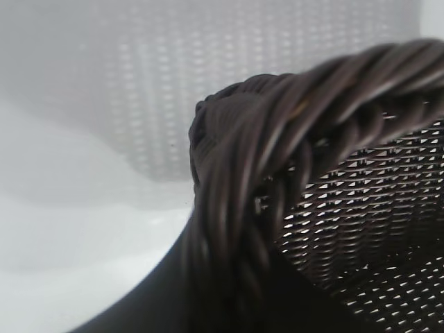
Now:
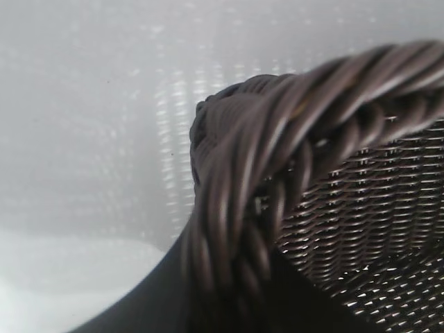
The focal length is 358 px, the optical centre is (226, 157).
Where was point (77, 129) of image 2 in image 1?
[102, 110]
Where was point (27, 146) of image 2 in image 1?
[58, 112]
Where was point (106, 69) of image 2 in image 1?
[141, 70]
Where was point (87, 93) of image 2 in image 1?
[120, 83]
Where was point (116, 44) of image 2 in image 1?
[155, 53]
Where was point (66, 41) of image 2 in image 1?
[119, 39]
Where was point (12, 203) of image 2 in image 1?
[27, 156]
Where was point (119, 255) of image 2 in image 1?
[100, 230]
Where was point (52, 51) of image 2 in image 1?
[105, 43]
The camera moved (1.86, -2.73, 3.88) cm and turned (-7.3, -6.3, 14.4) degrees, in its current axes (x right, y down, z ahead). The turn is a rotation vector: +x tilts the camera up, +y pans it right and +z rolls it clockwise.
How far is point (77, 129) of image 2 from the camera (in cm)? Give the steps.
In image 1: (102, 110)
Lens distortion: small
Corrected for the turn = (102, 110) rotated by (7.3, 6.3, -14.4) degrees = (129, 93)
Shift in x = 129 - 77 = 52 px
Pixels from centre = 129 - 226 = -97 px
Depth = (focal length * move right - pixels from centre * move ahead) / shift = (358 * 1.86 - (-97) * 3.88) / 52 = (665.88 - (-376.36)) / 52 = 1042.24 / 52 = 20.0 cm
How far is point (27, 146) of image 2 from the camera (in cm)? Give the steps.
In image 1: (58, 112)
Lens distortion: small
Corrected for the turn = (58, 112) rotated by (7.3, 6.3, -14.4) degrees = (90, 106)
Shift in x = 90 - 27 = 63 px
Pixels from centre = 90 - 226 = -136 px
Depth = (focal length * move right - pixels from centre * move ahead) / shift = (358 * 1.86 - (-136) * 3.88) / 63 = (665.88 - (-527.68)) / 63 = 1193.56 / 63 = 18.9 cm
